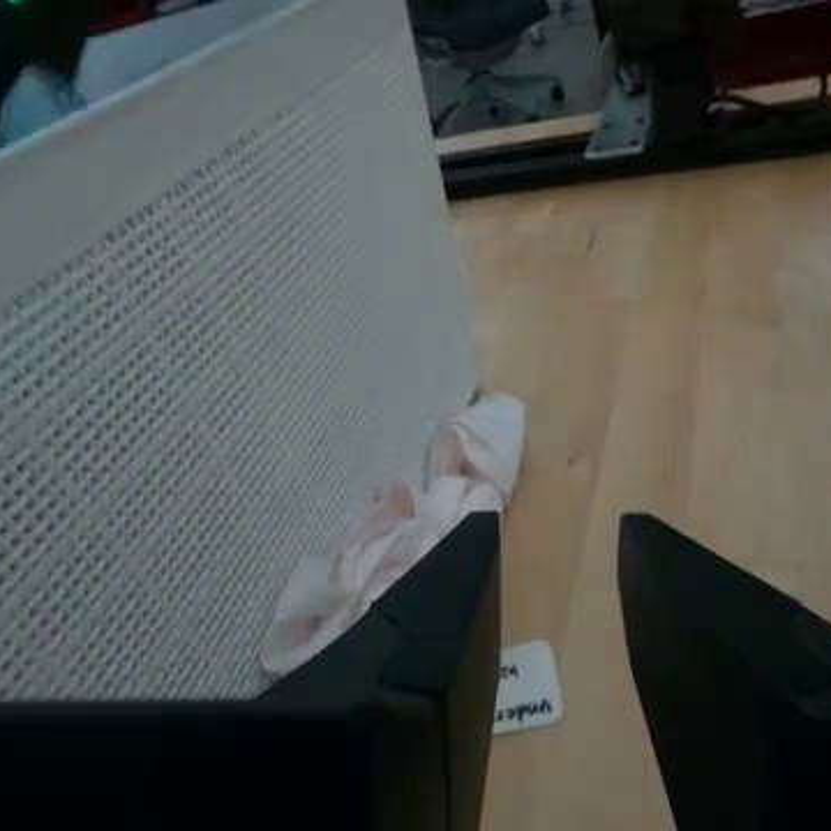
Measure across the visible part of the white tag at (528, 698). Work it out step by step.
Physical size ≈ 3.2 cm
Edges: (528, 645), (528, 728)
Apparent size = 728 - 645 = 83 px
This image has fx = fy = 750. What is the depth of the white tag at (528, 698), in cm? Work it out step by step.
Depth = focal length · physical size / apparent size = 750 · 3.2 / 83 = 28.9 cm
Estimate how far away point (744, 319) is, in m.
0.435
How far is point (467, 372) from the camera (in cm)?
39.9
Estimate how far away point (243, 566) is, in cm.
22.5
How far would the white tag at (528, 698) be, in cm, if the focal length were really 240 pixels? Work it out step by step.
Depth = focal length · physical size / apparent size = 240 · 3.2 / 83 = 9.3 cm
